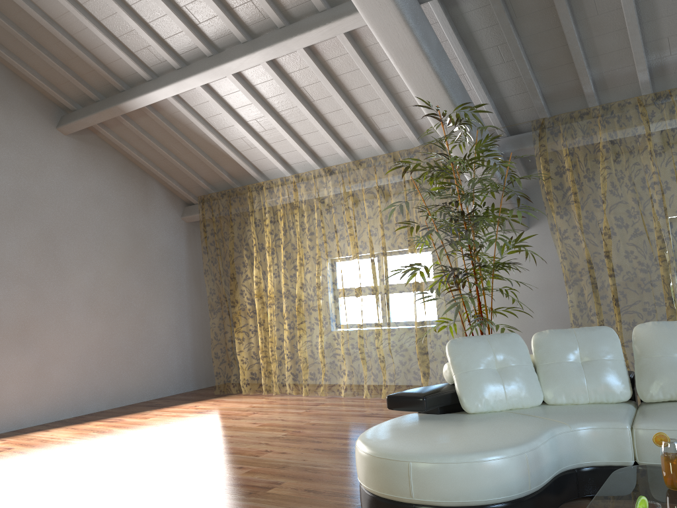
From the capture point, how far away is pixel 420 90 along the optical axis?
15.4 ft

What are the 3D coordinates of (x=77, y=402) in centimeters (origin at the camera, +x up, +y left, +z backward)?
(-165, 291, -653)

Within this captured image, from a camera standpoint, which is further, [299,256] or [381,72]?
[299,256]

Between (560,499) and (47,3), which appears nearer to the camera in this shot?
(560,499)

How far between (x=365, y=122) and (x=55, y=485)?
4196 millimetres

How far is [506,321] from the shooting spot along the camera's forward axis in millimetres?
6353

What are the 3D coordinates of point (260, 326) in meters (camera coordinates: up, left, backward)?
(-3.11, 3.37, -25.20)

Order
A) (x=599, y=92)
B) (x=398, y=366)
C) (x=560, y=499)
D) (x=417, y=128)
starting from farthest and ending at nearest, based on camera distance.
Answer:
(x=398, y=366) > (x=417, y=128) > (x=599, y=92) > (x=560, y=499)

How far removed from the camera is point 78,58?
595cm

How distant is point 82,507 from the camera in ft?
10.8

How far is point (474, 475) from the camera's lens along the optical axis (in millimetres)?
2395

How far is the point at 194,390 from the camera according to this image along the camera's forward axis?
7949 millimetres

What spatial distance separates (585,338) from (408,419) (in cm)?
111

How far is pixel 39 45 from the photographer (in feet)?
19.2

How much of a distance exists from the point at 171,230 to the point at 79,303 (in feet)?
5.56

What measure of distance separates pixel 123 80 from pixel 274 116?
63.5 inches

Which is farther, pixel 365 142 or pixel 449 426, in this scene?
pixel 365 142

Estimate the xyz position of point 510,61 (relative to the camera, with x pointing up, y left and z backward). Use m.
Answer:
(1.64, -1.47, -5.02)

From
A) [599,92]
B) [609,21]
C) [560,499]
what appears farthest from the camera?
[599,92]

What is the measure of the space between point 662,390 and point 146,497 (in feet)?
9.52

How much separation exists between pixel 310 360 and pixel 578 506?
13293mm

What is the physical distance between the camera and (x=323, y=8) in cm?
478

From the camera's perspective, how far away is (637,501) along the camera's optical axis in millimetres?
1452
